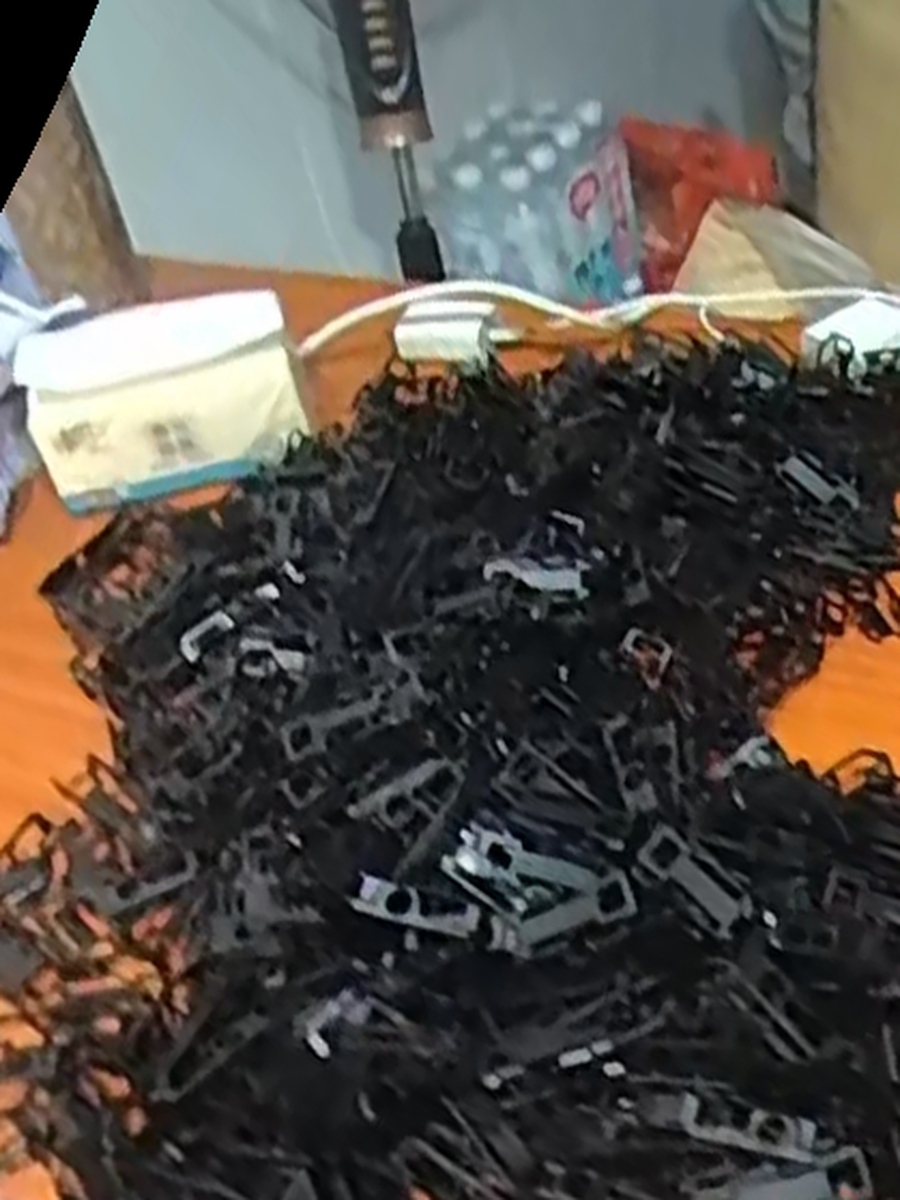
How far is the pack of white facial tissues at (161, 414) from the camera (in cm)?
70.2
